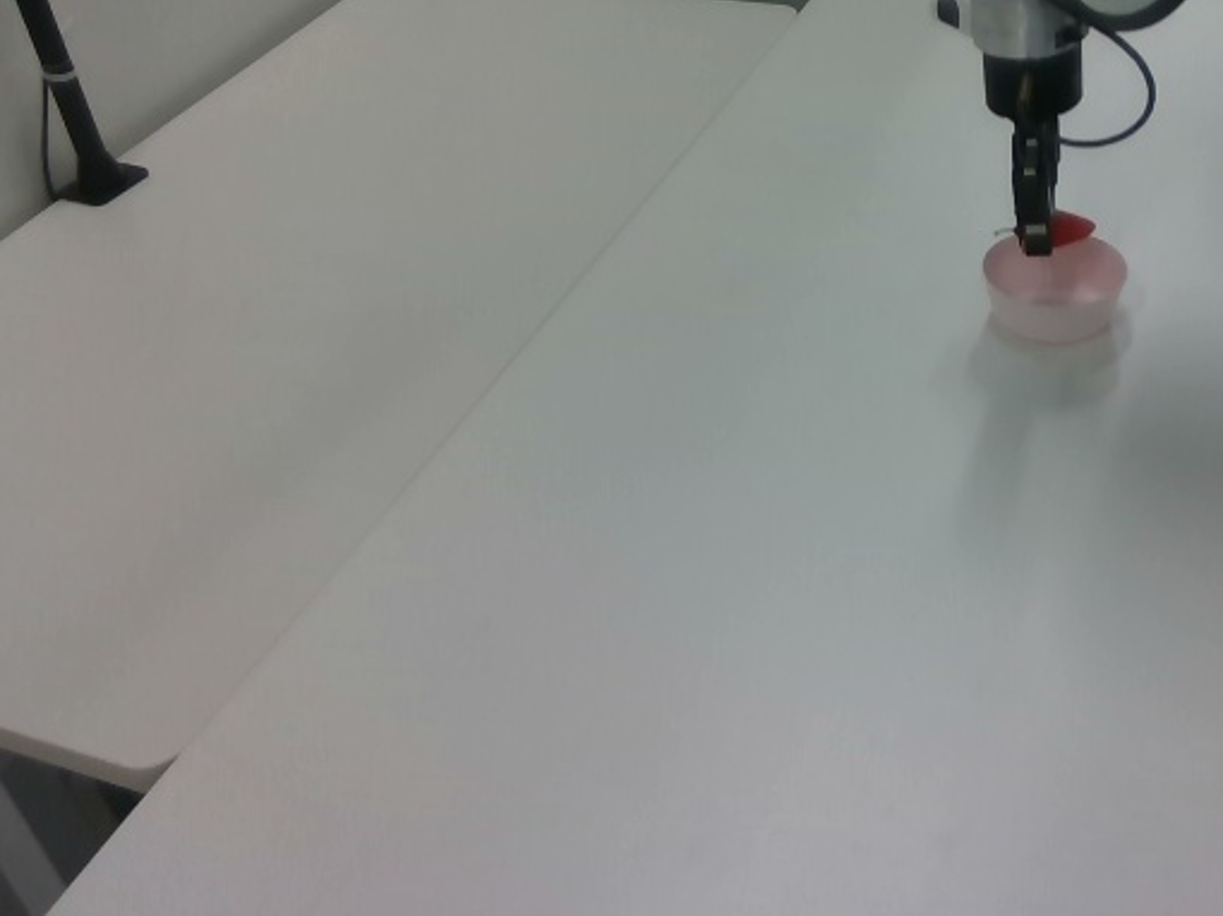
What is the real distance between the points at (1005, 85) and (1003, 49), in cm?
3.3
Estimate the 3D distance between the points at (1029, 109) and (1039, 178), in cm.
5.3
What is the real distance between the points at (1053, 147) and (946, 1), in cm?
14.0
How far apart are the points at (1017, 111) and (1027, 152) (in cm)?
3.2
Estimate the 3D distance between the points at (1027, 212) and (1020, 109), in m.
0.084
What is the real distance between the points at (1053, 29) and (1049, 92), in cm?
5.2
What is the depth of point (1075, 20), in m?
1.065
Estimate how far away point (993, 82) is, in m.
1.107
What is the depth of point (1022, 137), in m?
1.116
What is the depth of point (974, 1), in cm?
107.7
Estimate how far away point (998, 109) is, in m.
1.117
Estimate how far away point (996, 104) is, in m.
1.116
